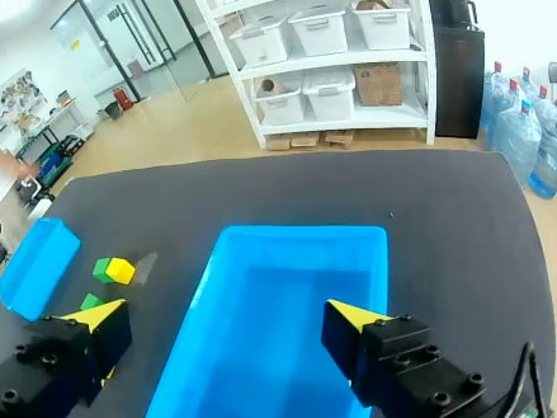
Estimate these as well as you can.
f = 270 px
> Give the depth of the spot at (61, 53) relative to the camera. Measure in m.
2.89
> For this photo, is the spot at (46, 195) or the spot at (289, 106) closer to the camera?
spot at (289, 106)
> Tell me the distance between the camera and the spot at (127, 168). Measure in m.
2.19
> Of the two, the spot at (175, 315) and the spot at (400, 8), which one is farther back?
spot at (400, 8)
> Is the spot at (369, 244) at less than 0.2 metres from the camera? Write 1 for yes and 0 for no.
0
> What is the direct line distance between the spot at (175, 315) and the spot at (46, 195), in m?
3.37
